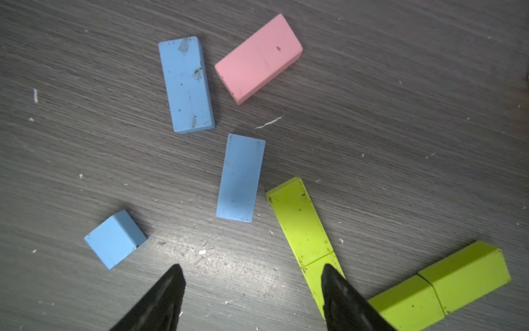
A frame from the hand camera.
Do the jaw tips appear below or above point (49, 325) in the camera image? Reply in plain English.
The jaw tips appear above point (49, 325) in the camera image.
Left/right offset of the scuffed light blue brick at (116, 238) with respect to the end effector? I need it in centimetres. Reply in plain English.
Seen from the wrist camera, the scuffed light blue brick at (116, 238) is offset from the fingertips by 11 cm left.
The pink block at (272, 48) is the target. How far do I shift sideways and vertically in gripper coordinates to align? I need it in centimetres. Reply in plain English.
The alignment correction needed for the pink block at (272, 48) in the gripper's own frame is 1 cm right and 10 cm up.
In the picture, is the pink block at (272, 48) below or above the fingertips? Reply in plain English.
In the picture, the pink block at (272, 48) is above the fingertips.
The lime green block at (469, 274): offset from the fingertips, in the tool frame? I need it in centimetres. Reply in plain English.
In gripper coordinates, the offset from the fingertips to the lime green block at (469, 274) is 17 cm right, 5 cm down and 3 cm forward.
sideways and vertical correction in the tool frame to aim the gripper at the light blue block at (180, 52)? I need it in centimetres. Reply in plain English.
Aligning the claw with the light blue block at (180, 52) in the tool frame takes 5 cm left and 10 cm up.
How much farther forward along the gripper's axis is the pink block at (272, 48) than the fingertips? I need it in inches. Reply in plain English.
Moving straight along its axis, the tool tip reaches the level of the pink block at (272, 48) after 3 in.
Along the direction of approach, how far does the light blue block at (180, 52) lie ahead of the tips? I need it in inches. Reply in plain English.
Along the tool axis, the light blue block at (180, 52) sits beyond the tool tip by 3 in.
